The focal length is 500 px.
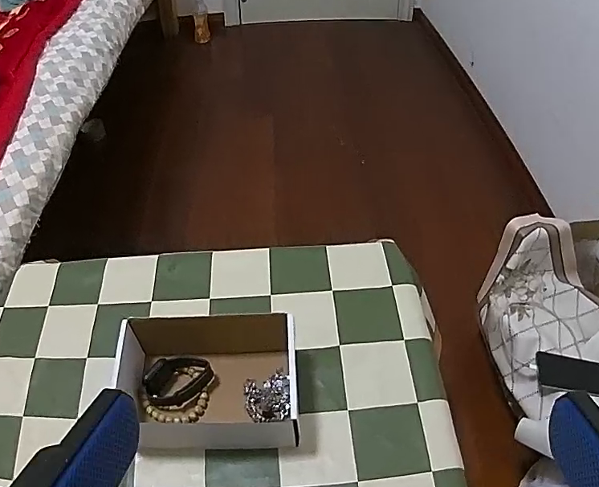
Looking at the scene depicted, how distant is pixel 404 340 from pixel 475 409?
521 millimetres

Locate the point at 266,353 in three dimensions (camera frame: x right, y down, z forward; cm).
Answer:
(-3.9, 12.6, 55.9)

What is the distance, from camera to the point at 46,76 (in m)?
1.020

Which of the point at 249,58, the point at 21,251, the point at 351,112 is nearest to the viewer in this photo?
the point at 21,251

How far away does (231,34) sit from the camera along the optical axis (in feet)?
7.361

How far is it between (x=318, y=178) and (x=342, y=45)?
974 mm

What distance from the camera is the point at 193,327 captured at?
0.521 metres

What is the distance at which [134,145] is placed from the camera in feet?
5.347

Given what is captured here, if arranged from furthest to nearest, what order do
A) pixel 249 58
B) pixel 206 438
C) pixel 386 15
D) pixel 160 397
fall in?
pixel 386 15 → pixel 249 58 → pixel 160 397 → pixel 206 438

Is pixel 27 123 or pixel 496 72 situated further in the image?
pixel 496 72

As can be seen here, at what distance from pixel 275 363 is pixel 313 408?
0.070m

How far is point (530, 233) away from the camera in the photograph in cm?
85.2

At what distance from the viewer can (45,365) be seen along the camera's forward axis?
548mm

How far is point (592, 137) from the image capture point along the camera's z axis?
0.999m

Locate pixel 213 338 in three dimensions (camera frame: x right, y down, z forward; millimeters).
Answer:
(-96, 105, 538)

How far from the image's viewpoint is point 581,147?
1.057m

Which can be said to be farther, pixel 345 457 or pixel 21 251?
pixel 21 251

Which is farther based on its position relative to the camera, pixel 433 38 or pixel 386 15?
pixel 386 15

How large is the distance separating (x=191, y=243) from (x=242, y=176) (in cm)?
29.6

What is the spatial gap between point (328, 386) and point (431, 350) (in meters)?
0.130

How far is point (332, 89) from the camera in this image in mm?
1845

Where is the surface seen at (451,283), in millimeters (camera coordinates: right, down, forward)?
(378, 99, 1193)

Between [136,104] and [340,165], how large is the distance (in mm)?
880
